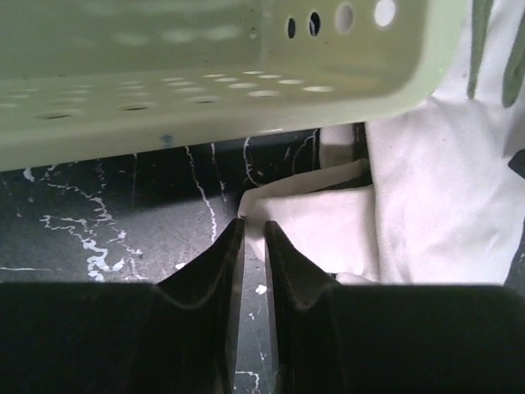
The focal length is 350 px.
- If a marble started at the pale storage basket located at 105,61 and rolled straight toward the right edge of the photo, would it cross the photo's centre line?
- Yes.
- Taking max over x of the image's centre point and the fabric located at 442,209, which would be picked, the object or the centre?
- The object.
